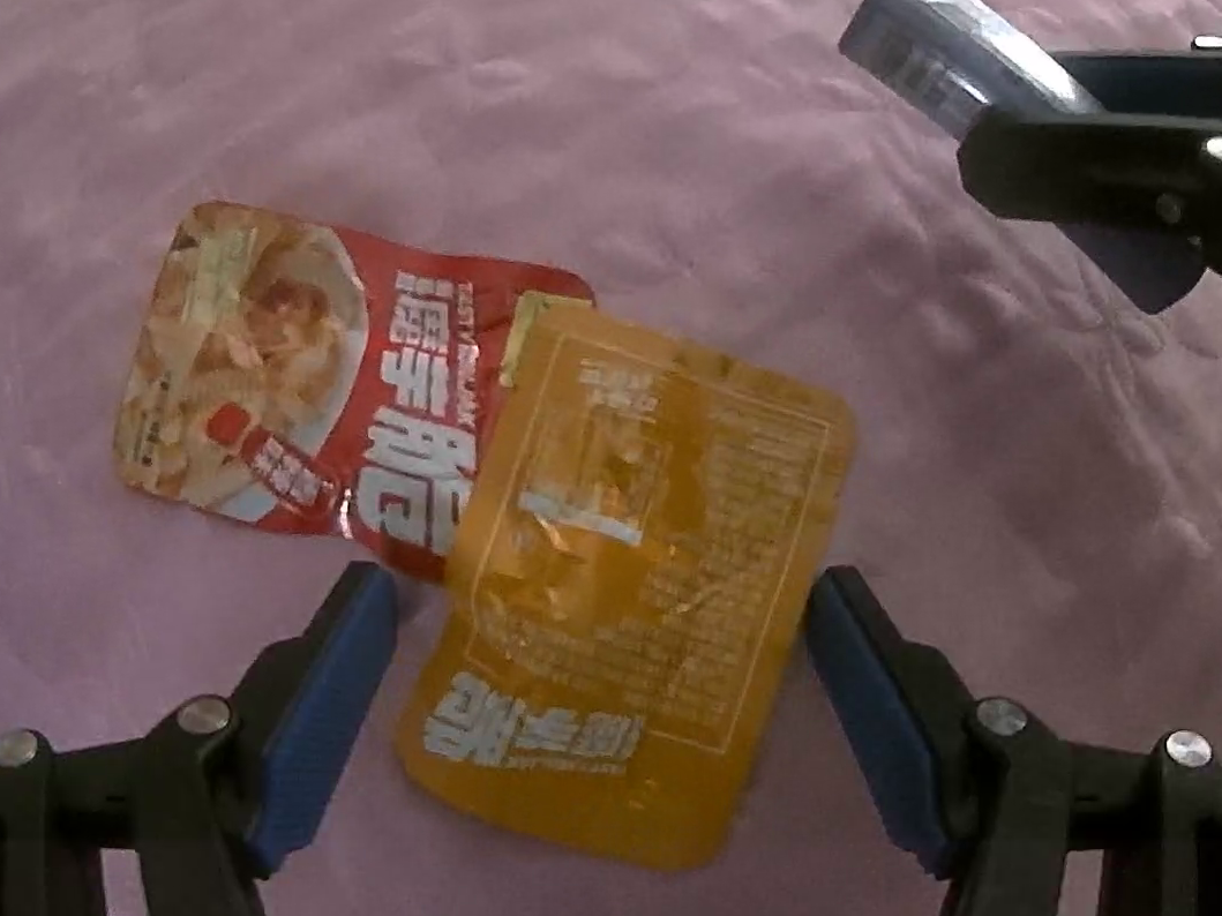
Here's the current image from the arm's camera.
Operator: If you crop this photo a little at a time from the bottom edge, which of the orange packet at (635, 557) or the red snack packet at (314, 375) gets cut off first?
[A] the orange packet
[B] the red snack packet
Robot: [A]
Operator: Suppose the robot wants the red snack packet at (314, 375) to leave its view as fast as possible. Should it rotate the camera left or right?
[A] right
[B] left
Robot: [A]
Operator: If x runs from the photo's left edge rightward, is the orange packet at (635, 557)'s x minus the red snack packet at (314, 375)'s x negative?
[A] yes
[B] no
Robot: [B]
